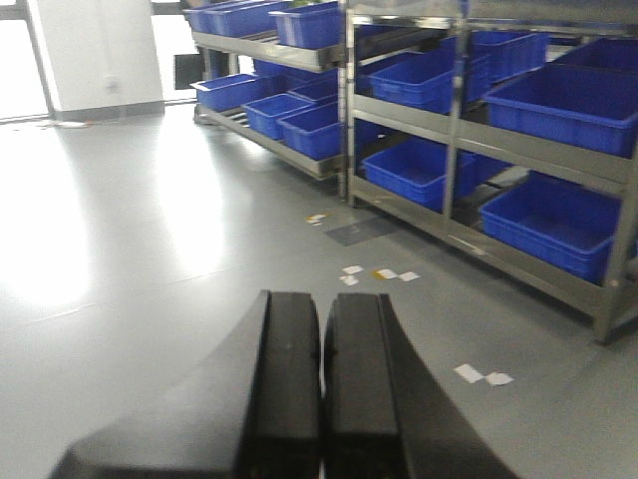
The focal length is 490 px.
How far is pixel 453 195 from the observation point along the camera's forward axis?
1903 mm

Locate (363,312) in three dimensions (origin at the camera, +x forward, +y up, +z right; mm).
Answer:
(105, -21, 12)

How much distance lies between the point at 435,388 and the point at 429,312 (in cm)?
168.1

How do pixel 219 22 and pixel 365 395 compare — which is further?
pixel 219 22

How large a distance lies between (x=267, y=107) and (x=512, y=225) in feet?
6.016

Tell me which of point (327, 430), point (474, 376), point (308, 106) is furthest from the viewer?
point (308, 106)

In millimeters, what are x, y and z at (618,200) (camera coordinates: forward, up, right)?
(1656, 54, 1036)

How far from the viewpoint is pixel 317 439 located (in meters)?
0.078

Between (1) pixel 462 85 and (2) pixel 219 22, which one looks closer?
(1) pixel 462 85

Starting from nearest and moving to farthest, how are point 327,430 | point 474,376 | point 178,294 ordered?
1. point 327,430
2. point 474,376
3. point 178,294

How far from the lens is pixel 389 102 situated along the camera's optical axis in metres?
2.081

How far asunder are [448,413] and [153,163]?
3.366m

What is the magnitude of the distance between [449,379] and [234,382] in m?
1.458

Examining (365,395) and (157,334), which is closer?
(365,395)

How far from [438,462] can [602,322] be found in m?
1.709

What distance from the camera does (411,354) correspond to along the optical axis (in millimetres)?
97

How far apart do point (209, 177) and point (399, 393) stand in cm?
297.8

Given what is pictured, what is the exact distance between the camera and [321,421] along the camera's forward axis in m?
0.081

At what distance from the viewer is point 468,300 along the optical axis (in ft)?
5.763

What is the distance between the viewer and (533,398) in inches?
52.71

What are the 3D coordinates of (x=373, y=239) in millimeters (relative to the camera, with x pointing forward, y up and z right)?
(2189, -104, 293)

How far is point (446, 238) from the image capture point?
1973 millimetres

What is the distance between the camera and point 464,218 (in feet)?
6.286
